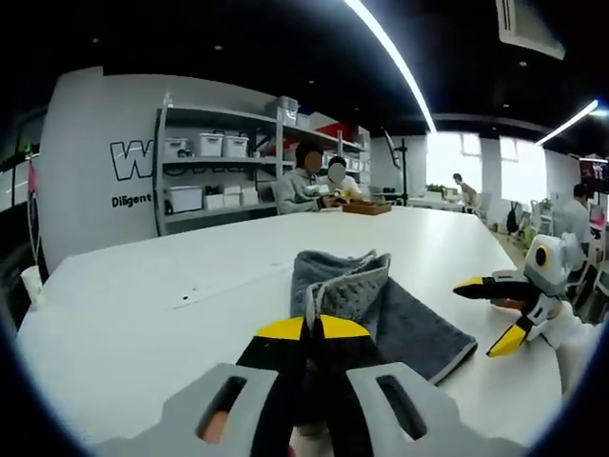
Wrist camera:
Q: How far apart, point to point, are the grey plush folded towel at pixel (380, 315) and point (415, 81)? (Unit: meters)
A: 3.366
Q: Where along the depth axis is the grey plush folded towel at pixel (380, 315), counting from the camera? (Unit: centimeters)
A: 25.0
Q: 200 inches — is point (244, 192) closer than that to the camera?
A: Yes
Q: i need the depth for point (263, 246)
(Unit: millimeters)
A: 621
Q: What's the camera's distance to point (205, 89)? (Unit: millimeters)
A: 2096
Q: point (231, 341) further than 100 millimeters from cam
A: Yes
